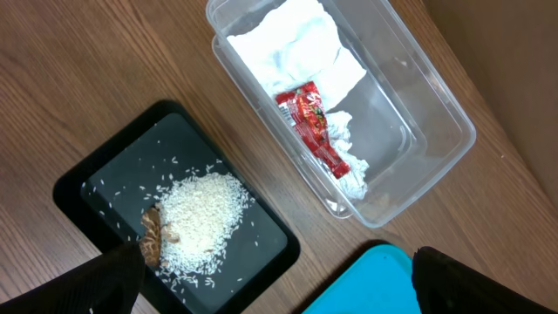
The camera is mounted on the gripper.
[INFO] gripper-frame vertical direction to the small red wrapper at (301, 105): down
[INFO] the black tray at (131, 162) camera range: 37.4 centimetres
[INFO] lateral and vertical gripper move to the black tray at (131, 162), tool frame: left by 19.8 centimetres, down by 9.8 centimetres
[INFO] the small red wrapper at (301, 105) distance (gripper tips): 30.4 centimetres
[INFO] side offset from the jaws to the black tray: left by 19.8 centimetres
